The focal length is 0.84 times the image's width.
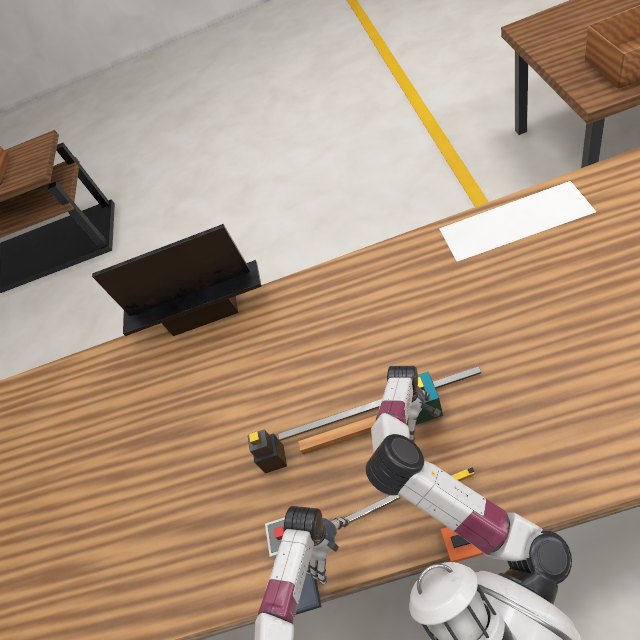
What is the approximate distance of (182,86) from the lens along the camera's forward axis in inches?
215.99

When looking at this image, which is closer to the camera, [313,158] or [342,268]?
[342,268]

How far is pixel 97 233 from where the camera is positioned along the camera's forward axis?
4113 millimetres

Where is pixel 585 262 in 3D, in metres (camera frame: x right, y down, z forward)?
(0.950, -0.206, 1.944)

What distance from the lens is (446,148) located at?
3795 mm

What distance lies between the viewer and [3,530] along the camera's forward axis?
78.05 inches

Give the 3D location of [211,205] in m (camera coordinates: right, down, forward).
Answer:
(-0.838, -0.884, 4.195)

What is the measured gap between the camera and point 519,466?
1602mm

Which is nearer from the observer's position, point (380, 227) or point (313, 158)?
point (380, 227)

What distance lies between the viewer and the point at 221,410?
6.620 feet

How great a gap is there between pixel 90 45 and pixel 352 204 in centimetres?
427.4

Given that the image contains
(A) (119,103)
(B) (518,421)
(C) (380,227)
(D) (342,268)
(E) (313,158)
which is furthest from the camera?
(A) (119,103)

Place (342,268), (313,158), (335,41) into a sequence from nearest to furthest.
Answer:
(342,268), (313,158), (335,41)

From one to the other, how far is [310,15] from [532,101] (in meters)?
2.862

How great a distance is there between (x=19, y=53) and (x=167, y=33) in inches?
63.80

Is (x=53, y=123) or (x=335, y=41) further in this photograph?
(x=53, y=123)

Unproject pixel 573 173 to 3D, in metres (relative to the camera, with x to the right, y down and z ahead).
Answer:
(1.028, -0.594, 2.204)

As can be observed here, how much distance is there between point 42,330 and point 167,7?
4053 millimetres

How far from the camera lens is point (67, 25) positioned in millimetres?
5869

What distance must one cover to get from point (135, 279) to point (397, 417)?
4.281ft

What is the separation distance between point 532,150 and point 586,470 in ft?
8.564

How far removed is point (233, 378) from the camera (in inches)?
82.21

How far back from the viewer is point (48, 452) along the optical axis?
2.134 m
